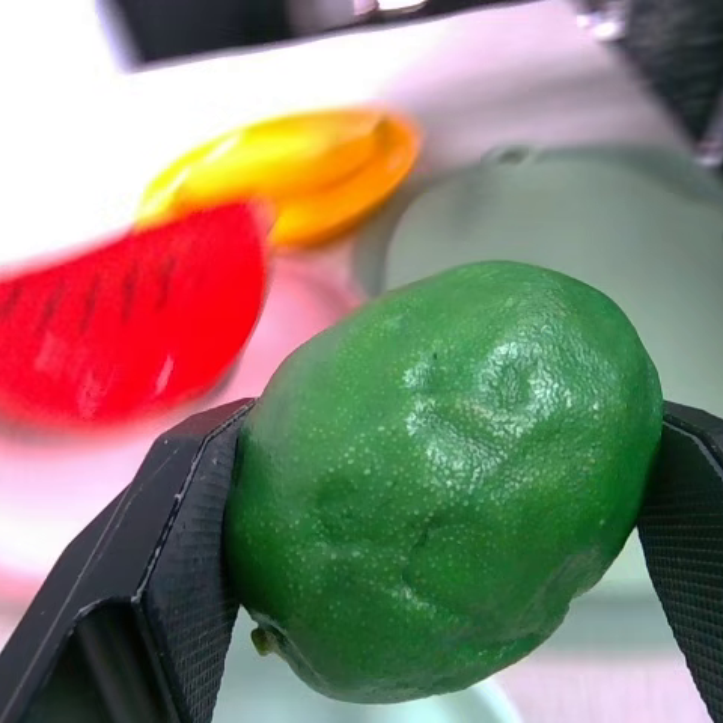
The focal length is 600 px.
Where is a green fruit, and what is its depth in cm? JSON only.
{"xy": [446, 455], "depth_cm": 7.0}
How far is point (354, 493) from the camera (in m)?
0.070
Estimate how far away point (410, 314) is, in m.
0.081
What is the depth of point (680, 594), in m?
0.081
